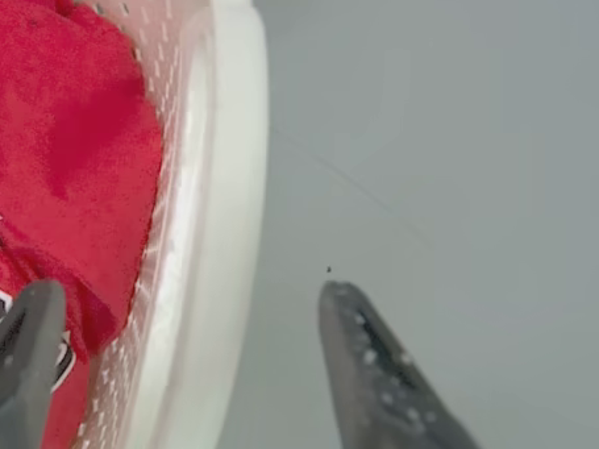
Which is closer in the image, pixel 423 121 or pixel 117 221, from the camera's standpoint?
pixel 117 221

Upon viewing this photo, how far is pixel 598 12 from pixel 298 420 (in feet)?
0.819

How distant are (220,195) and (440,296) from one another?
8.78 inches

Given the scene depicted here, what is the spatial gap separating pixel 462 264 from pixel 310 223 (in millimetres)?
76

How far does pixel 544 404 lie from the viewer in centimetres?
32.5

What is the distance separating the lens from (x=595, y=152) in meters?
0.347

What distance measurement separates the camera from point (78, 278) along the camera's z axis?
0.720ft

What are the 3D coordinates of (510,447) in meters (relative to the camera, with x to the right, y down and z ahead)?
(0.097, 0.105, 0.319)

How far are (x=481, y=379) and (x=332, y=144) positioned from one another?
0.131 m

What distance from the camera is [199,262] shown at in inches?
4.59

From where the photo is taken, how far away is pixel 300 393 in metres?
0.302

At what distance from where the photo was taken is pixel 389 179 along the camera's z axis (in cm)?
32.5

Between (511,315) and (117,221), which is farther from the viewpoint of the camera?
(511,315)

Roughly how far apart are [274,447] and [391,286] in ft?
0.308

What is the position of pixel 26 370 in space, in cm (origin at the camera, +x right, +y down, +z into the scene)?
(-3.8, 2.0, 8.4)

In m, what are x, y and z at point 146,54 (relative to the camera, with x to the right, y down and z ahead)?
(-0.055, -0.061, 0.230)

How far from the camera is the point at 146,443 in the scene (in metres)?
0.115

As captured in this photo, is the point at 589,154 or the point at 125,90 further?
the point at 589,154

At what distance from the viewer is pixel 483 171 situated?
1.100 feet

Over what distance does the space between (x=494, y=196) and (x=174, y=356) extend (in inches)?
9.85

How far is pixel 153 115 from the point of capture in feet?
0.774
